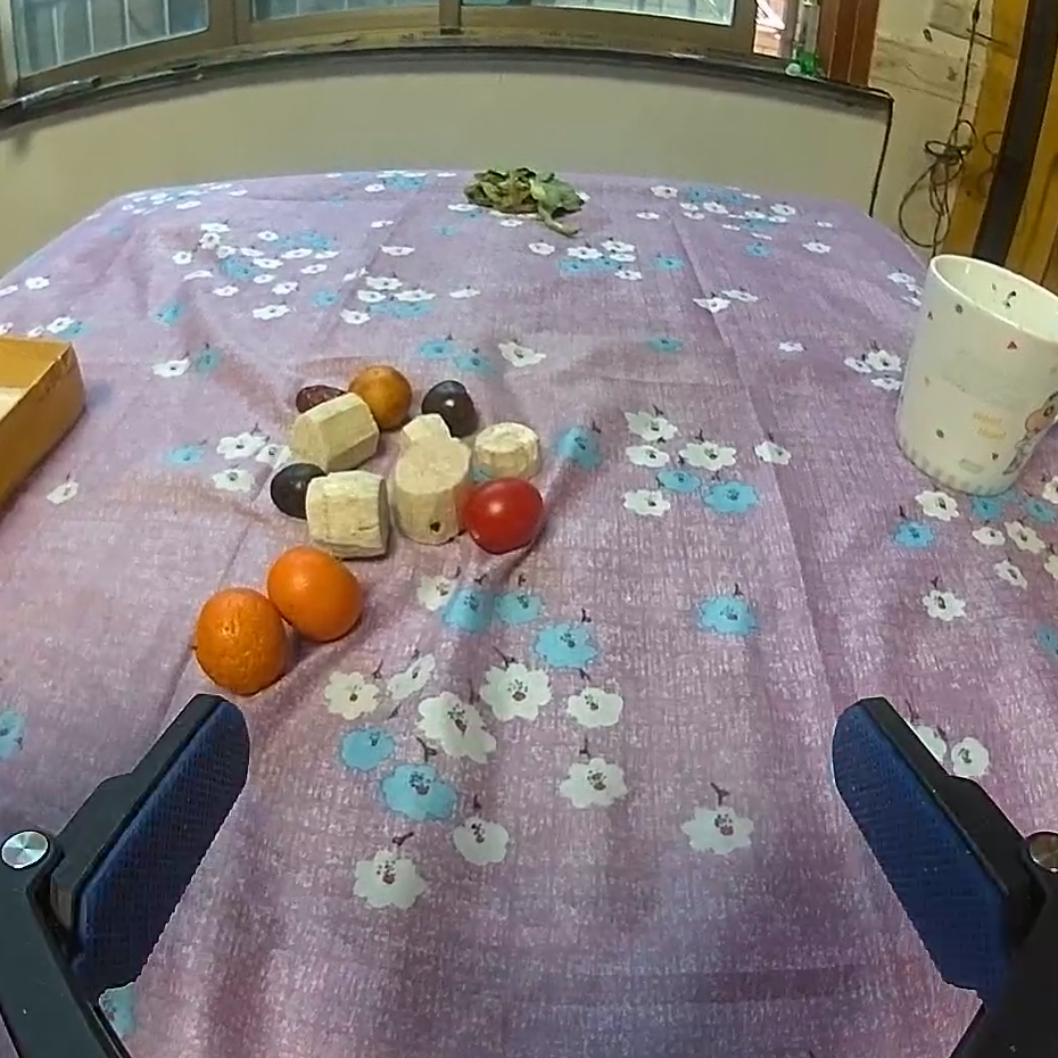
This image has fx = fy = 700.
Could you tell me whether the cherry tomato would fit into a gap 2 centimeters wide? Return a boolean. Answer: False
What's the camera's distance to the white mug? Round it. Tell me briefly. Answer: Close to 28 centimeters.
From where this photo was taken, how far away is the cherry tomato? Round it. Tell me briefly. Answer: Maybe 27 centimeters.
